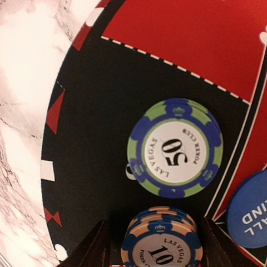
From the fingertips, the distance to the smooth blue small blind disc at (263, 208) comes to 61 millimetres.
